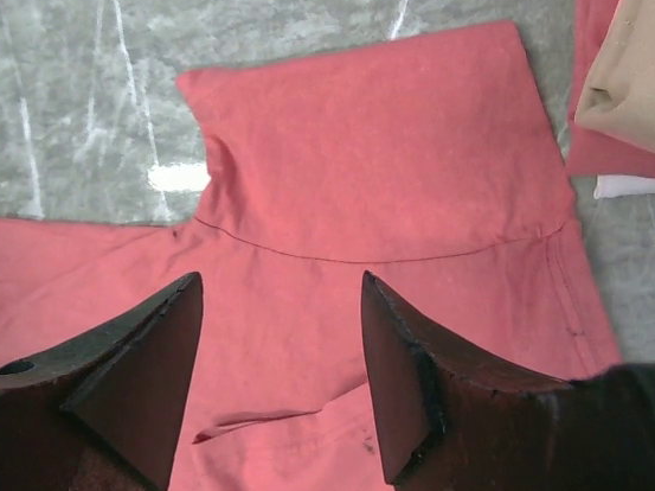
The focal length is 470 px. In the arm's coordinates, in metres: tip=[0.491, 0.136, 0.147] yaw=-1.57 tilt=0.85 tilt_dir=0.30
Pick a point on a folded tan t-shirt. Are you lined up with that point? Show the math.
Folded tan t-shirt: at (630, 63)
Where the gripper would land if lowered straight down: (363, 241)
Gap right in the picture ≈ 0.104 m
Gap up in the picture ≈ 0.069 m
Picture right, in the arm's axes = (cos(yaw), sin(yaw)) = (cos(-1.57), sin(-1.57)) = (0.001, -1.000)
Picture up, in the arm's axes = (-sin(yaw), cos(yaw)) = (1.000, 0.001)
Move = gap right × picture right + gap up × picture up = 0.104 × (0.001, -1.000) + 0.069 × (1.000, 0.001) = (0.069, -0.104) m
Goal = tip + move = (0.491, 0.136) + (0.069, -0.104) = (0.560, 0.032) m
Length of the move = √(0.069² + (-0.104)²) = 0.125 m
Lined up (within 0.02 m)? 0.125 ≥ 0.02, so no
